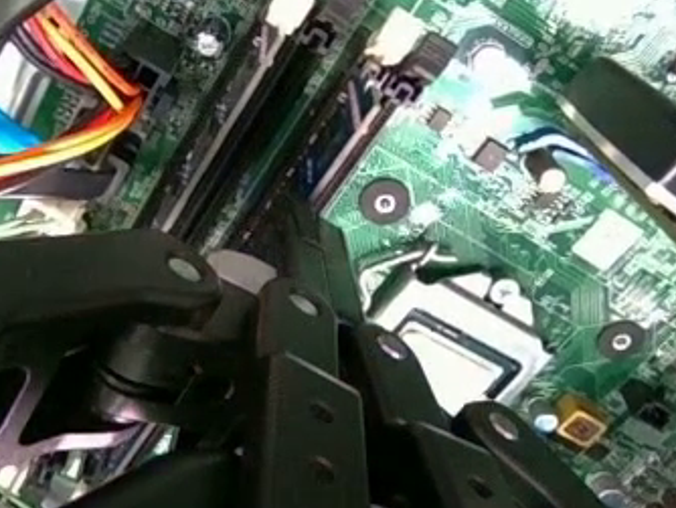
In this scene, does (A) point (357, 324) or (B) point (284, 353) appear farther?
(A) point (357, 324)

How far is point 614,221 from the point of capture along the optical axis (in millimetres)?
200

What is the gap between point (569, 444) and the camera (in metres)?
0.231

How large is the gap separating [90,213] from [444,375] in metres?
0.099

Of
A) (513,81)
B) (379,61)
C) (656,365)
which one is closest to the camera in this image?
(379,61)

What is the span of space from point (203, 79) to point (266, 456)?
0.363 feet

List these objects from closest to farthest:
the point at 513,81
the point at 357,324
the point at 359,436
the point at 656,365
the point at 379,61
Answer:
1. the point at 359,436
2. the point at 357,324
3. the point at 379,61
4. the point at 513,81
5. the point at 656,365

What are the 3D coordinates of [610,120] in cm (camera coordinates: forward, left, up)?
(13.6, -4.3, 2.1)

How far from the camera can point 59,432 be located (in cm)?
10.2

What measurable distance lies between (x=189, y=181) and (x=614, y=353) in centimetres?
12.2

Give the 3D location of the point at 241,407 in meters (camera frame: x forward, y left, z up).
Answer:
(0.099, 0.012, -0.019)

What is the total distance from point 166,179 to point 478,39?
0.074 meters

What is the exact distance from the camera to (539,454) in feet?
0.409

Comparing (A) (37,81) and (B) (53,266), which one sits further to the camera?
(A) (37,81)

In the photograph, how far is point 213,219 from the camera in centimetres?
18.8

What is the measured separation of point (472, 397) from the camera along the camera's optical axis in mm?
217

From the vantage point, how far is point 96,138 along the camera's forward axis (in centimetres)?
14.6

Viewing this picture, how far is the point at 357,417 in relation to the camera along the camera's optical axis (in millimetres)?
99

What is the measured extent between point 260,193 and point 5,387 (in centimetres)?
9.5

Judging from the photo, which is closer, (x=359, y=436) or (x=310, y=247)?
(x=359, y=436)

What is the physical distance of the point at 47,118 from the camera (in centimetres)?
17.8

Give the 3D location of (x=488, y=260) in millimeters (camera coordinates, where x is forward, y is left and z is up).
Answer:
(203, -36, -2)

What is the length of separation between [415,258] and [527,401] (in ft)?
0.187
